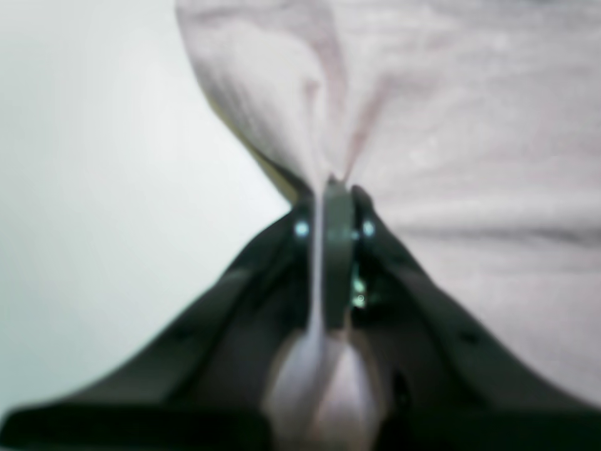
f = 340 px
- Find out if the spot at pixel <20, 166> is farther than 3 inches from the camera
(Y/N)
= Y
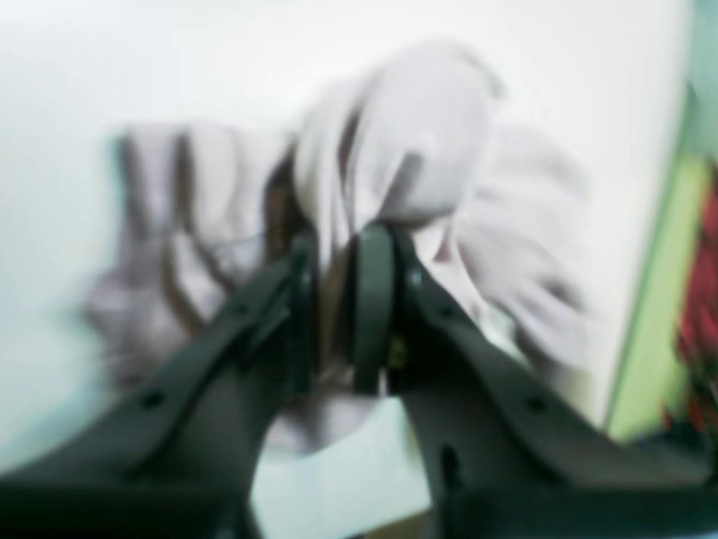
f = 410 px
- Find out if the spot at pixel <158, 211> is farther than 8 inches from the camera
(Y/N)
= N
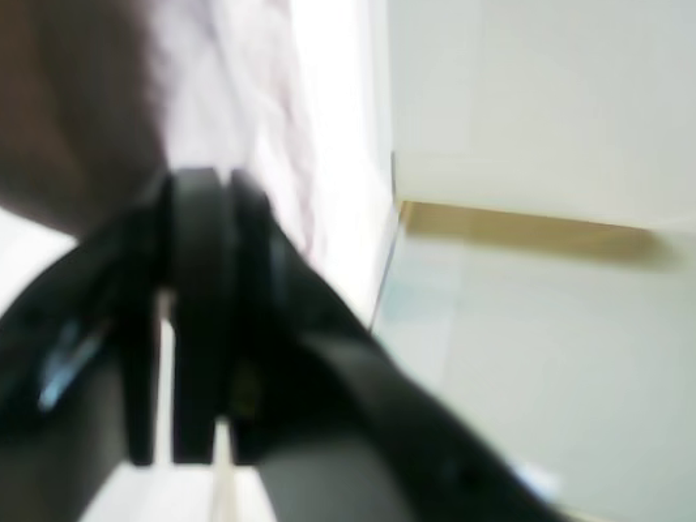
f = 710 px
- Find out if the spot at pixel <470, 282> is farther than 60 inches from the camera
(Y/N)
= N
